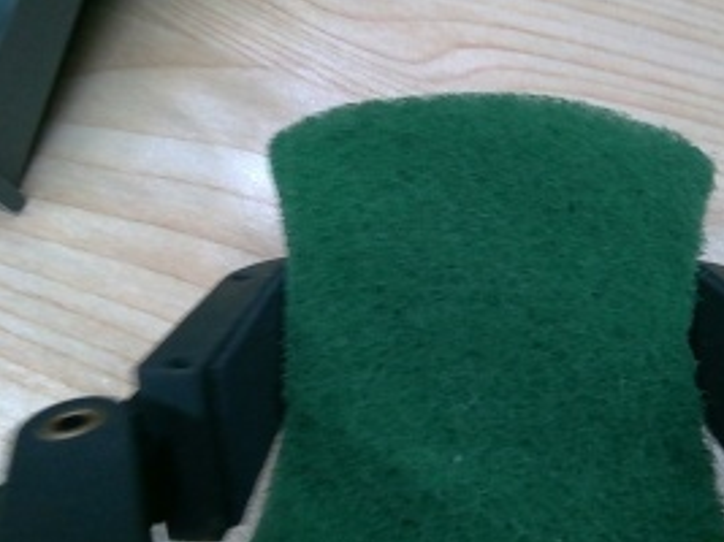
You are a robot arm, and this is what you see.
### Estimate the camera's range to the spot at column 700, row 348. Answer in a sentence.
Seen from the camera, the spot at column 700, row 348 lies at a depth of 0.079 m.

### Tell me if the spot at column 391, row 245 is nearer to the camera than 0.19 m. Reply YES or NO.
YES

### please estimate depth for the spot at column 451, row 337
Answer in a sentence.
The spot at column 451, row 337 sits 0.081 m from the camera.

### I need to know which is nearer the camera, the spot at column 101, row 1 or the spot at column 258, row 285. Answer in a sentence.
For the spot at column 101, row 1 versus the spot at column 258, row 285, closer to the camera is the spot at column 258, row 285.

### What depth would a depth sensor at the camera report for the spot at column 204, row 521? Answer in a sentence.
The spot at column 204, row 521 sits 0.070 m from the camera.

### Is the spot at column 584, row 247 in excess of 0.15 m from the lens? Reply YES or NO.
NO

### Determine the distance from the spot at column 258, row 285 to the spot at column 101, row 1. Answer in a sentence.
As the crow flies, the spot at column 258, row 285 to the spot at column 101, row 1 is 0.108 m.

